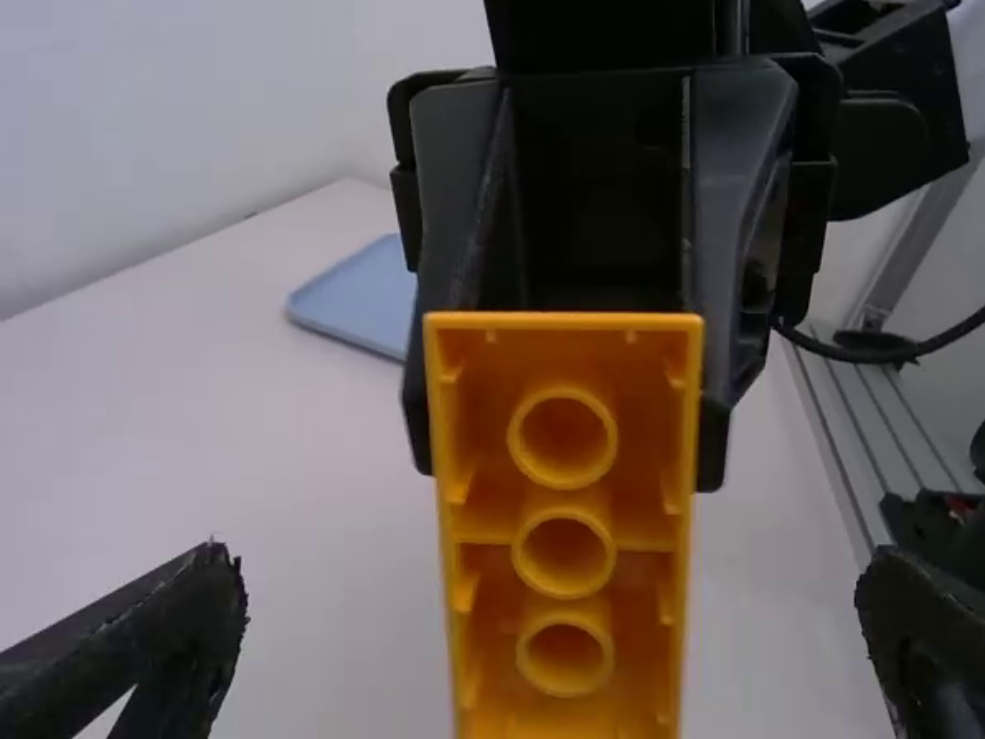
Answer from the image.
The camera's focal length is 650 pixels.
Query: As seen by the hand camera, should the hand move up or down to line up on the yellow block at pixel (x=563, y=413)? Reply in plain English.
Result: In the camera picture, the vertical way to aim at the yellow block is up.
